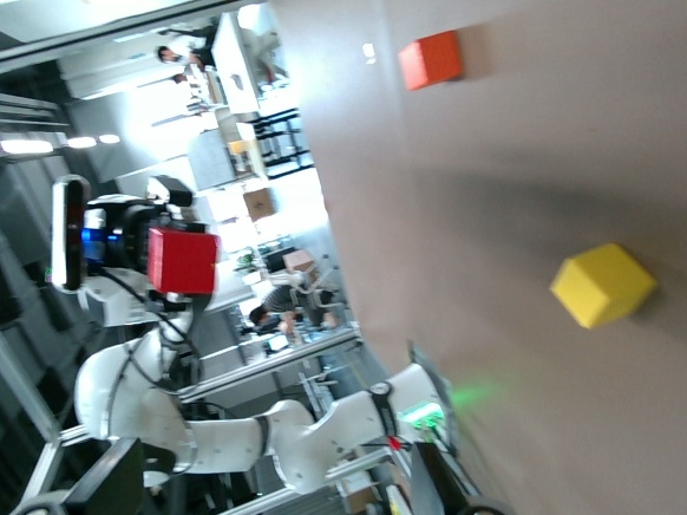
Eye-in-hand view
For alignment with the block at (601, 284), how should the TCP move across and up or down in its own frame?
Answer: Right by 0.258 m; up by 0.035 m.
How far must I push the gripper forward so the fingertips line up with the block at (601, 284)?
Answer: 0.224 m.
